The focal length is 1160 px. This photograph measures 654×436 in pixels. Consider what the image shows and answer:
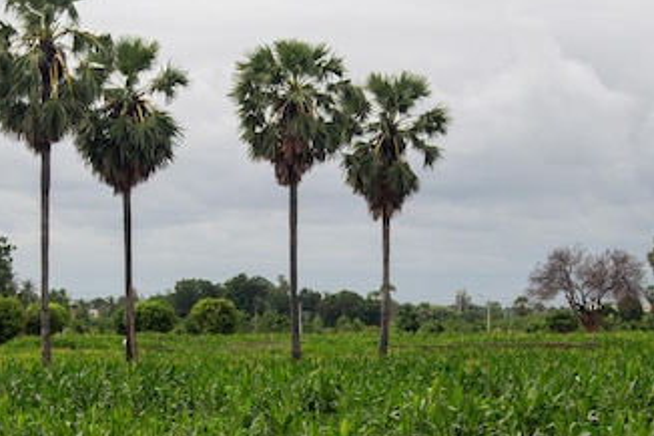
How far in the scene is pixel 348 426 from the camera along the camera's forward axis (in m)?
13.4

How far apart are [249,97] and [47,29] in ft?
29.0

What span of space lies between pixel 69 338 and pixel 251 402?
177 ft

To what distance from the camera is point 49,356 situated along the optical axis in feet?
147

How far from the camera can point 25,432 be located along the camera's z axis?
1592 cm

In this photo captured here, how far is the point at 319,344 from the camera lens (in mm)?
64717

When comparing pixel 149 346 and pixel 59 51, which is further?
pixel 149 346

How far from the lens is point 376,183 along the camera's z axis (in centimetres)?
5445

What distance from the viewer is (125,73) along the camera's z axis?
168 feet

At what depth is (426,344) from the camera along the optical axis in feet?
210

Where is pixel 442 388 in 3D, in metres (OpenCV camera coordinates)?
(1.80, 2.65, 17.91)

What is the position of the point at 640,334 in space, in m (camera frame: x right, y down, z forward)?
(19.28, 7.15, 70.89)

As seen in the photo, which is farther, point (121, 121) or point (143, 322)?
point (143, 322)

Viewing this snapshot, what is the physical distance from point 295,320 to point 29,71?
1503 cm

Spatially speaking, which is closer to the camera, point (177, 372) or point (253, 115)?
point (177, 372)

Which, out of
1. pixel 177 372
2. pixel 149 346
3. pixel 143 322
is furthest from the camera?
pixel 143 322

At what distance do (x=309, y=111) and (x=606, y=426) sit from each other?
36.9 metres

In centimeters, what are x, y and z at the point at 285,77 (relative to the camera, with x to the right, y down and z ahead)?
(-177, -603, 5019)

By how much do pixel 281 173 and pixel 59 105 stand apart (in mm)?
9775

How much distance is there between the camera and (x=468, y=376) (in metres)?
21.6

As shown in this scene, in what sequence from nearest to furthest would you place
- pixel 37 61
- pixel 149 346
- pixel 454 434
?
pixel 454 434, pixel 37 61, pixel 149 346

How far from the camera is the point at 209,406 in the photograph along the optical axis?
19320 millimetres

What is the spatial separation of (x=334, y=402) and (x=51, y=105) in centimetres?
3048
